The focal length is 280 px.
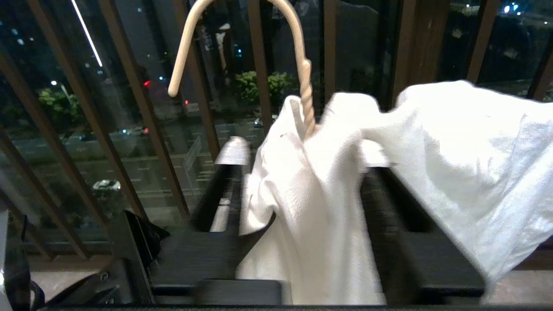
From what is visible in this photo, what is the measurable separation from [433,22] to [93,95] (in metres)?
0.708

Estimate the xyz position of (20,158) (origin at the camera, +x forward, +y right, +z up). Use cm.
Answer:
(76.8, -71.2, -1.0)

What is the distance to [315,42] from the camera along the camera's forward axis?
496 mm

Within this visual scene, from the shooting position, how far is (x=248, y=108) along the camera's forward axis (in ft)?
2.011

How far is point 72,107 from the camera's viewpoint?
26.09 inches

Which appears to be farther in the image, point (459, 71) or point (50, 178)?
point (50, 178)

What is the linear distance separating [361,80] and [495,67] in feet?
0.749

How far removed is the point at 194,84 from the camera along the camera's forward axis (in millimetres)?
593

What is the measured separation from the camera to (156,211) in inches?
32.77

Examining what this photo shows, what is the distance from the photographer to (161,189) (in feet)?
2.566

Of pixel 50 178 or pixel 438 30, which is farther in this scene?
pixel 50 178

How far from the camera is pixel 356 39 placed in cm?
48.3

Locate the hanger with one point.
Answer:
(304, 94)

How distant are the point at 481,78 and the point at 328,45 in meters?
0.284

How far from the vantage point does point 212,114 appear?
636 millimetres

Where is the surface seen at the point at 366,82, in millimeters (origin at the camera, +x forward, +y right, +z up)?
(531, 166, 138)

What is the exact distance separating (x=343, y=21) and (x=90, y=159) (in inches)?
28.09
